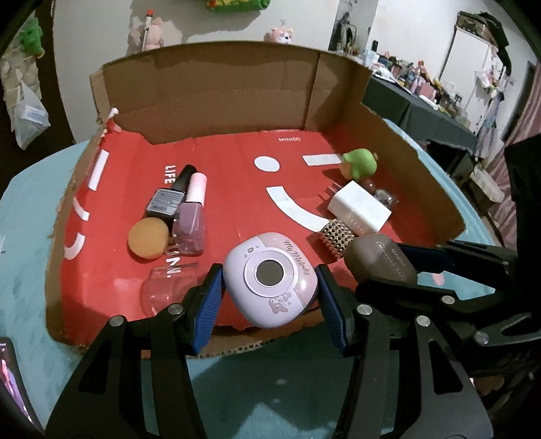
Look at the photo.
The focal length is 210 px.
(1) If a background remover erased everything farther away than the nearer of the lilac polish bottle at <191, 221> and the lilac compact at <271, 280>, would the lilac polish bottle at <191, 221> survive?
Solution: No
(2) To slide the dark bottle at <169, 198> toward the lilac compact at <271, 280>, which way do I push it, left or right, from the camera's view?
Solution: Right
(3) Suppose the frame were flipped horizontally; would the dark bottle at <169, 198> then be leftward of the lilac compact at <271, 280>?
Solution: No
